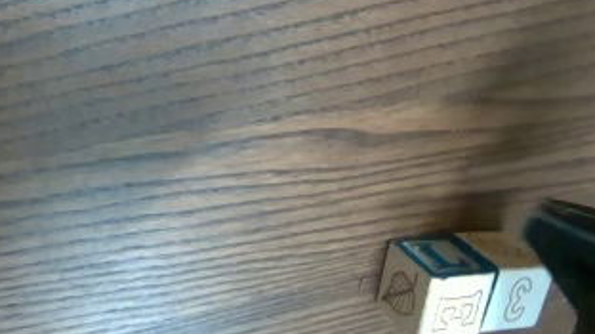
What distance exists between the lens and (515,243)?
0.913ft

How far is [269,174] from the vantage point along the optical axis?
0.735ft

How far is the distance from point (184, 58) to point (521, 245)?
171 millimetres

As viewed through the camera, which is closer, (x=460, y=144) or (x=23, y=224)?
(x=23, y=224)

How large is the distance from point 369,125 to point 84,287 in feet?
0.383

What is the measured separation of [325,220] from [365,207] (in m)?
0.018

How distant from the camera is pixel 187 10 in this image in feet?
0.614

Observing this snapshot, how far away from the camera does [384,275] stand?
26.8cm

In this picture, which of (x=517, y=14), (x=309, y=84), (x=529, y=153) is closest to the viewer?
(x=309, y=84)

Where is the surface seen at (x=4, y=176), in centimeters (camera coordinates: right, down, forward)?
(-8.9, 0.3, 18.2)

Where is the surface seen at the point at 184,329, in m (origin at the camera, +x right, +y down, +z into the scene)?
(-0.043, 0.060, 0.234)

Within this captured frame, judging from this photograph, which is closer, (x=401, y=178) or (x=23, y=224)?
(x=23, y=224)

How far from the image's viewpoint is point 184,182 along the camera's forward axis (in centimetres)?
21.0

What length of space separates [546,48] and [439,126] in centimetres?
5.7

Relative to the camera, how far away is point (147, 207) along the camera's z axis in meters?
0.208

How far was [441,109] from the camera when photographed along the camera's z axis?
0.247m

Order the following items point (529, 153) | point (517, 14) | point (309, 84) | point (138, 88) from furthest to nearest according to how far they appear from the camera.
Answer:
point (529, 153)
point (517, 14)
point (309, 84)
point (138, 88)

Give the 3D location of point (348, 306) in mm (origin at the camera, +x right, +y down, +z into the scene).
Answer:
(20, 57, 266)

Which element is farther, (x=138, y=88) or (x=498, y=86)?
(x=498, y=86)

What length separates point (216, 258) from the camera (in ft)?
0.749

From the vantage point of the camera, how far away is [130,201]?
0.669 feet

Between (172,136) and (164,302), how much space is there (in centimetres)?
6.4

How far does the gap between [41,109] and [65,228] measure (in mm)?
41
